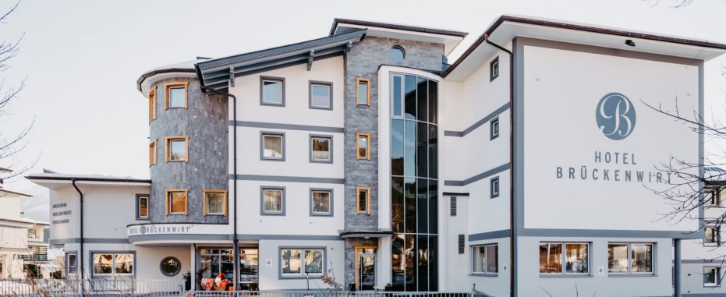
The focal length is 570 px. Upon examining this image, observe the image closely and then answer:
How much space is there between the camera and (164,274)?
2420 centimetres

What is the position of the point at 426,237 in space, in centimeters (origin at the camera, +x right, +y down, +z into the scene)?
(254, 362, 2333)

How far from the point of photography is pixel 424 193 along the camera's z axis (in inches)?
927

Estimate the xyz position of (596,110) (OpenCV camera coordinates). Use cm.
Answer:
(818, -134, 2054)

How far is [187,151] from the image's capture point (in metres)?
22.8

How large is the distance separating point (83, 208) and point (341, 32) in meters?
13.5

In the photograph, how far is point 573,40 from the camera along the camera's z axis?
66.6ft

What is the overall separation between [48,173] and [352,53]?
46.3 feet

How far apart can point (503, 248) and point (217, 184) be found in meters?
11.4

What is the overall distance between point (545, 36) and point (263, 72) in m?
10.7

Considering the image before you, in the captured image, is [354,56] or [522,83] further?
[354,56]

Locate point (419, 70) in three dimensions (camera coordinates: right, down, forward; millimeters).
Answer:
(2331, -3238, 23765)

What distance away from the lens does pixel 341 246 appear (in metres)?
23.2

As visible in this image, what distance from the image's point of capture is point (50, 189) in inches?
973

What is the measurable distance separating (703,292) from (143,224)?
22.4m

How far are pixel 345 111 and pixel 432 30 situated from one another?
4931 mm

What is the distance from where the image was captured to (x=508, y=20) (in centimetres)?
1842

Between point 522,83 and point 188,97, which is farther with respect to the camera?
point 188,97

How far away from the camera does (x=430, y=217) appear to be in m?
23.5

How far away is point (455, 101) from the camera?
80.8 feet
